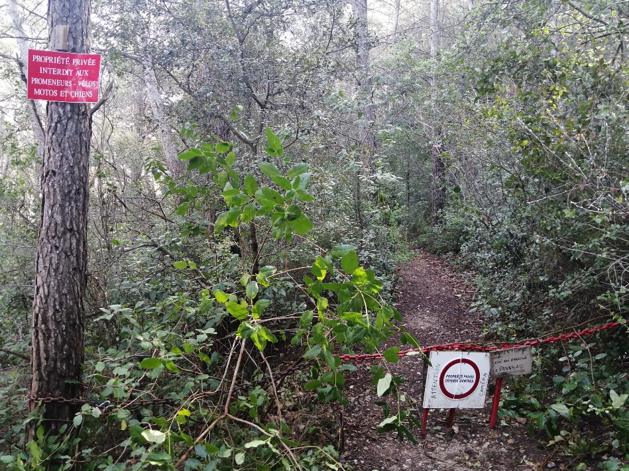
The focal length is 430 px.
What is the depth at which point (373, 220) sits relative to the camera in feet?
31.1

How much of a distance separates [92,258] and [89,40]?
270cm

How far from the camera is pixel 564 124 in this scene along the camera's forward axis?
5.25m

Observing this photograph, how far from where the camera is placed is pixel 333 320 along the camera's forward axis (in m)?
2.27

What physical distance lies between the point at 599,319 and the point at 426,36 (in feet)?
37.7

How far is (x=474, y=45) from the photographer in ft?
25.4

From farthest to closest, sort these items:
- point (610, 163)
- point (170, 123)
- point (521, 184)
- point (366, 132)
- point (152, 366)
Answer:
point (366, 132) > point (170, 123) > point (521, 184) > point (610, 163) > point (152, 366)

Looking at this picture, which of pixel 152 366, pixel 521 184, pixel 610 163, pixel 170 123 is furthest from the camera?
pixel 170 123

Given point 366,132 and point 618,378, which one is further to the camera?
point 366,132

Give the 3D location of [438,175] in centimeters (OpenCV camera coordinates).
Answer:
(421, -202, 1454)

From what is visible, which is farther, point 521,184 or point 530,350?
point 521,184

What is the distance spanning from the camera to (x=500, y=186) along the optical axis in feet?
24.5

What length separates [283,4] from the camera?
7.12 metres

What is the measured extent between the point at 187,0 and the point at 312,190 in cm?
376

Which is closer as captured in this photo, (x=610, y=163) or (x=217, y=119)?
(x=610, y=163)

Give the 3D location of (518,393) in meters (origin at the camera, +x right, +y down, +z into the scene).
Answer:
(2.21, 1.72, 4.62)

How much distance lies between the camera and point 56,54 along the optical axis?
346cm

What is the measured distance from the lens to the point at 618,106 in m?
4.36

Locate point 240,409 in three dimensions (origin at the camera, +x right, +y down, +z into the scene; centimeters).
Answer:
(-61, 144, 356)

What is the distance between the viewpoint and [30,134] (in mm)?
14673

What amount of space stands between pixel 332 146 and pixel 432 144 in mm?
5891

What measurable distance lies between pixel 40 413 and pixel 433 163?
45.5 feet

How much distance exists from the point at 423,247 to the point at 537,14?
31.1ft
